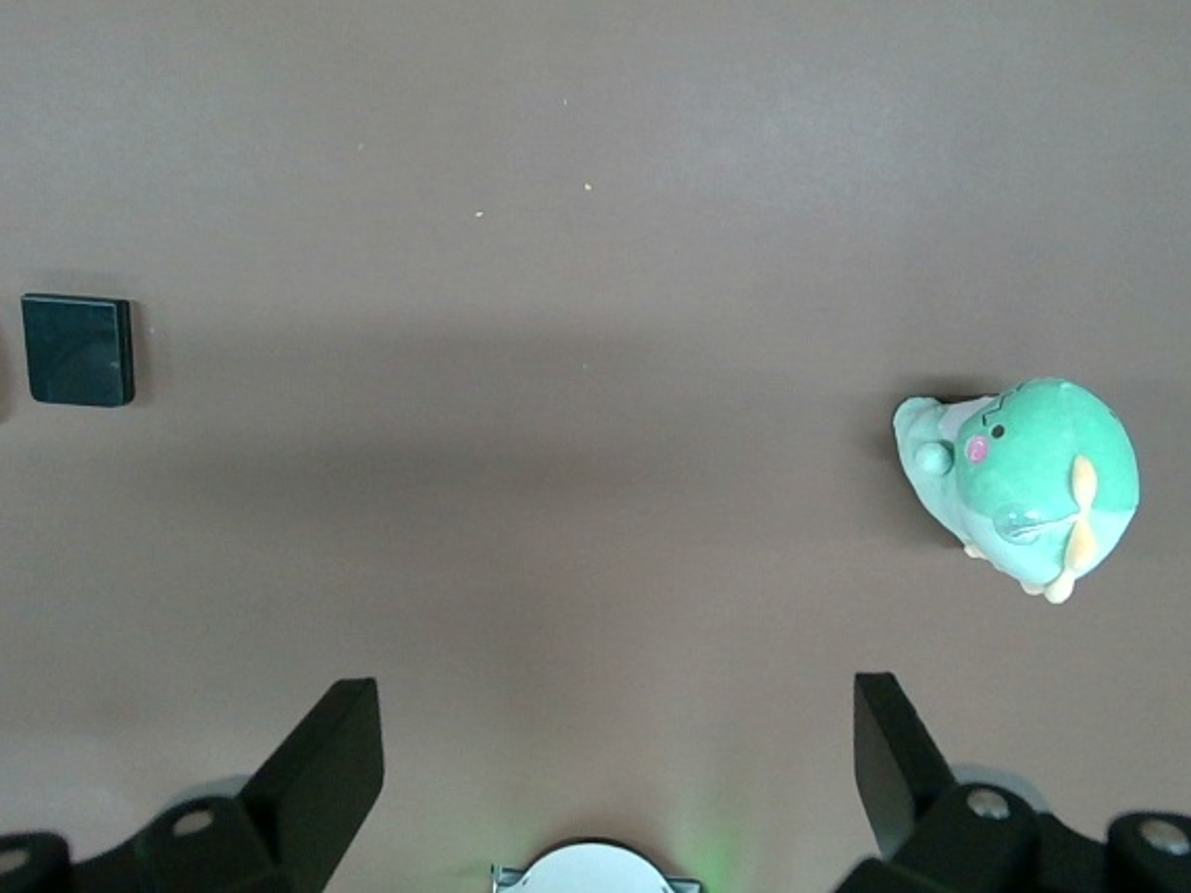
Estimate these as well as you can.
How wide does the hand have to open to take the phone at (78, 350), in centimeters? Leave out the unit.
7.8
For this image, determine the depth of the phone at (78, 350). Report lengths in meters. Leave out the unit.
0.606
